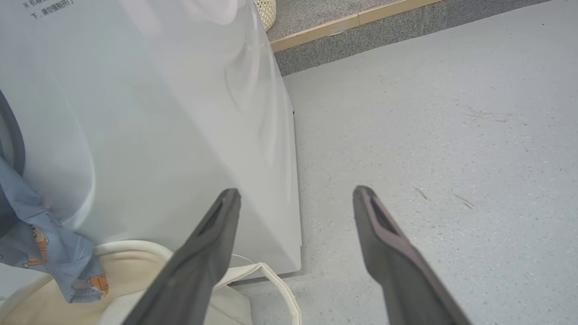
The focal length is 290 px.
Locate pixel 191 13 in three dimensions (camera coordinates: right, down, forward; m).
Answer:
(-0.087, -0.132, 0.254)

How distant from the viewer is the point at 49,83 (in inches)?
8.41

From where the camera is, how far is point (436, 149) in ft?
1.879

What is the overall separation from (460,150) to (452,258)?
0.736ft

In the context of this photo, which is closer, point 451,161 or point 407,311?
point 407,311

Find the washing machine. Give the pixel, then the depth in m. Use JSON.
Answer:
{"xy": [157, 91], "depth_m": 0.207}

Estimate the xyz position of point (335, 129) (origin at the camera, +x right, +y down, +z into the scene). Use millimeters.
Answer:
(111, -77, 686)

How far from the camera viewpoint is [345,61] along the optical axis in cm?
86.2

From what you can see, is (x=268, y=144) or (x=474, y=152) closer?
(x=268, y=144)

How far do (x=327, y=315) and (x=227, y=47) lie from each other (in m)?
0.394

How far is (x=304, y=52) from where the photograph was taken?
0.846m

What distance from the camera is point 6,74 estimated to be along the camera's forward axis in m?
0.211

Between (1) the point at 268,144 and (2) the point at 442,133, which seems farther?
(2) the point at 442,133

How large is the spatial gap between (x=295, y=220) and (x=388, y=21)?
64.8cm

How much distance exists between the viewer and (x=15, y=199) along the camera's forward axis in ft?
0.884

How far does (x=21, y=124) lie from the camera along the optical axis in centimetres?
24.8

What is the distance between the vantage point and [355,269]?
1.517 ft

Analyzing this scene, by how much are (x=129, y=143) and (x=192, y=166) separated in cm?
5.4

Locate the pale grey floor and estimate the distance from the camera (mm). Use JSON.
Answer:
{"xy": [479, 121], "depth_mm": 586}
